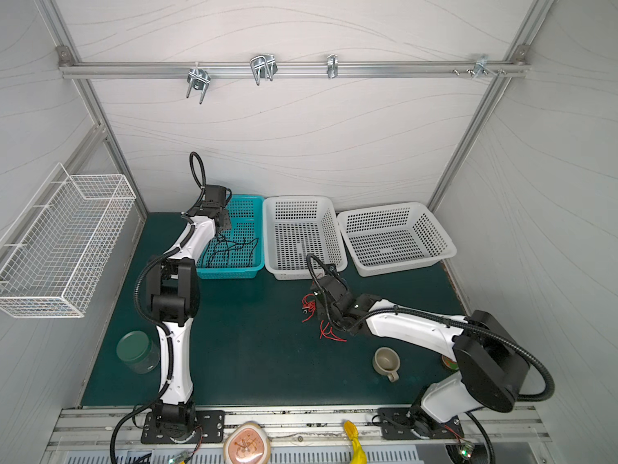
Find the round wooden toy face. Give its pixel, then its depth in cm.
(248, 441), 70.8 cm
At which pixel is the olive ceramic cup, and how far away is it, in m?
(386, 361), 0.855 m
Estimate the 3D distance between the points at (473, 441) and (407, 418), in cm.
16.1
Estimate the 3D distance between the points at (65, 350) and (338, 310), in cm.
72.5
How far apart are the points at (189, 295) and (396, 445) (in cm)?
62.7
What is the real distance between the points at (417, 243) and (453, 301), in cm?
24.5
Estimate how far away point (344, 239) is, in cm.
103.2
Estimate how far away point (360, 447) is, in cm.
69.4
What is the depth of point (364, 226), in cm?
106.7
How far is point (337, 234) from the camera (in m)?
1.052
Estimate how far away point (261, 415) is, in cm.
77.7
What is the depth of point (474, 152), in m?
1.016
